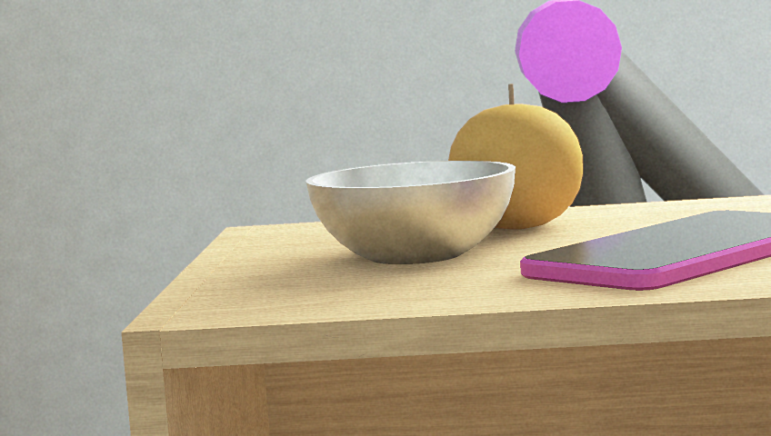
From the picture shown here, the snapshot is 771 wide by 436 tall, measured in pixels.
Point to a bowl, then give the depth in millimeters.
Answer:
(413, 209), 689 millimeters

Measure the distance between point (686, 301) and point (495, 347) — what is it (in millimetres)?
72

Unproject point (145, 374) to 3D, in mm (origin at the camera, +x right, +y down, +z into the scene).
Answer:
(-90, 59, 610)

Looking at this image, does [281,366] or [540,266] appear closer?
[540,266]

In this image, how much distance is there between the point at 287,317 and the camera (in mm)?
618

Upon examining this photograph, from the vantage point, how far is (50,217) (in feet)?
13.893

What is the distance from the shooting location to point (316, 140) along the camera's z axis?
3.797m

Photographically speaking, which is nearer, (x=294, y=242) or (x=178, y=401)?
(x=178, y=401)

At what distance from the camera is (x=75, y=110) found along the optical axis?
162.89 inches

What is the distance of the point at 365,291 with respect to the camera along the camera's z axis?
0.661 metres

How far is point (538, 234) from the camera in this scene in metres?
0.776

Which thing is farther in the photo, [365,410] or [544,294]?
[365,410]

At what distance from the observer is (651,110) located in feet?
4.222

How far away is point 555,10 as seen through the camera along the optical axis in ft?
4.135

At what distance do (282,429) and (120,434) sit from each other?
343.8 cm

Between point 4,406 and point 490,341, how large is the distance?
399.4 centimetres

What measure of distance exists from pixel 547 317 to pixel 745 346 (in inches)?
11.64

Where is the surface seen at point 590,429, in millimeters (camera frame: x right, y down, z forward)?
(110, 113, 874)
